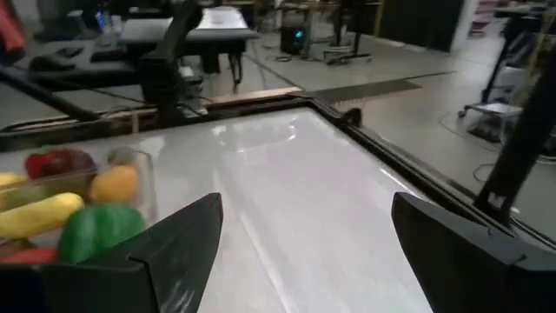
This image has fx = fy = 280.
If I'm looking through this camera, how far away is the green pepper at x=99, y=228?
Approx. 28.3 cm
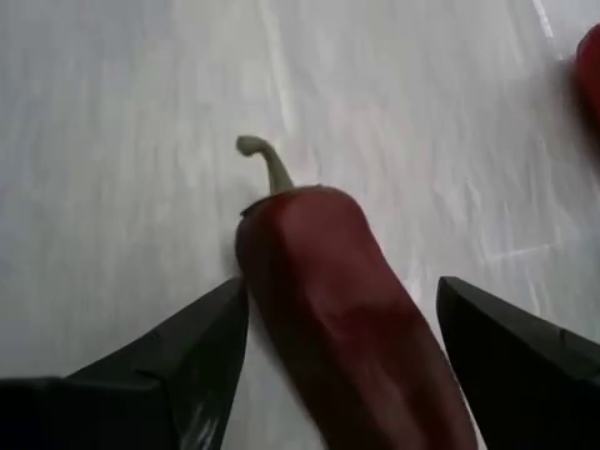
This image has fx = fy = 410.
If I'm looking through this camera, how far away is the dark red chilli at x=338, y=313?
Approx. 10.9 cm
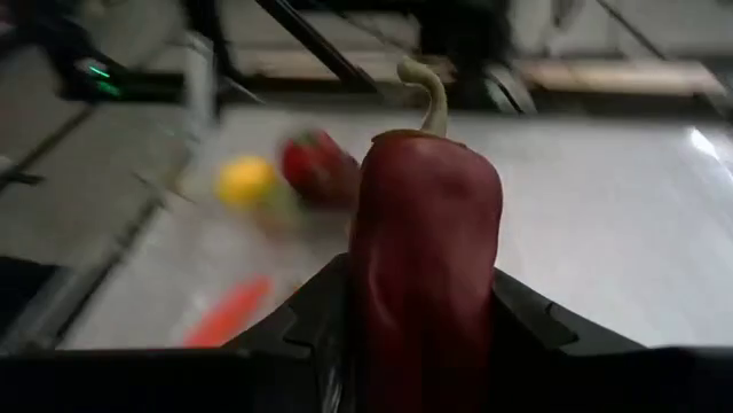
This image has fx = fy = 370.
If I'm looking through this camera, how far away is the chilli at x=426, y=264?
Approx. 7.8 cm
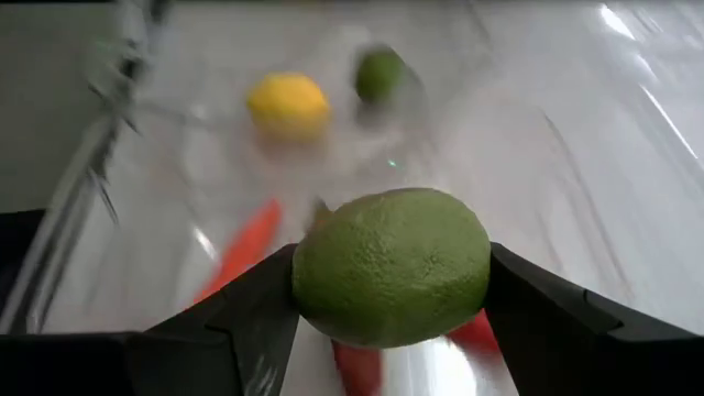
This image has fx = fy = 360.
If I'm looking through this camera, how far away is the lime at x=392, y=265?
Approx. 8.5 cm
